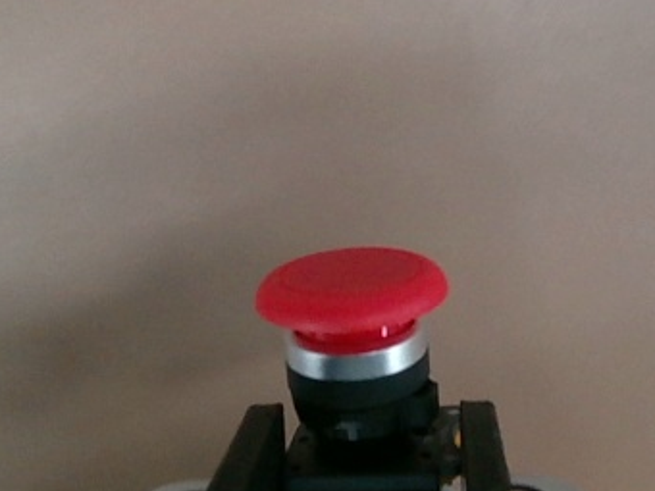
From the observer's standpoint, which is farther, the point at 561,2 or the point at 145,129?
the point at 145,129

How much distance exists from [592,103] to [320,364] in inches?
10.80

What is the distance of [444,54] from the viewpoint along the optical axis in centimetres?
36.8

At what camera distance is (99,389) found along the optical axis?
0.454 metres

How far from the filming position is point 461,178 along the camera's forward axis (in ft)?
1.267

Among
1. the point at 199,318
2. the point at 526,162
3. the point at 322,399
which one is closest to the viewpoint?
the point at 322,399

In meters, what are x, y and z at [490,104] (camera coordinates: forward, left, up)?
(0.372, -0.084, 0.072)

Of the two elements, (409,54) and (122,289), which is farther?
(122,289)

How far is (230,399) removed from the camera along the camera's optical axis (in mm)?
445

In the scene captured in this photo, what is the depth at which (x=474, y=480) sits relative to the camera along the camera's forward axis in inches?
5.05

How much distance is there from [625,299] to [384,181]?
146 mm

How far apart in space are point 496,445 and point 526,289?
0.889 feet

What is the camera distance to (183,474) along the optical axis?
18.26 inches

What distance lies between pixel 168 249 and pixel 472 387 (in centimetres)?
18.5

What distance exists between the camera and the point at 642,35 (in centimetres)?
35.0

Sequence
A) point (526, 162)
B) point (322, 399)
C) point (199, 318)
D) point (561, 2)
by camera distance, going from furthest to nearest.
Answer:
point (199, 318) → point (526, 162) → point (561, 2) → point (322, 399)

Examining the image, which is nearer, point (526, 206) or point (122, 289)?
point (526, 206)

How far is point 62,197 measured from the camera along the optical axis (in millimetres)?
421

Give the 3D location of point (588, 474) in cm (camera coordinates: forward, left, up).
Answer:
(42.9, -15.1, -13.3)

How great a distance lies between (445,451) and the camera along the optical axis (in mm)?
153

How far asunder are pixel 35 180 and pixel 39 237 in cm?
3.2

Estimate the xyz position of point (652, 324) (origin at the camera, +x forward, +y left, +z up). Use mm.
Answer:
(396, -178, -44)

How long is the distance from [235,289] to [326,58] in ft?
0.448
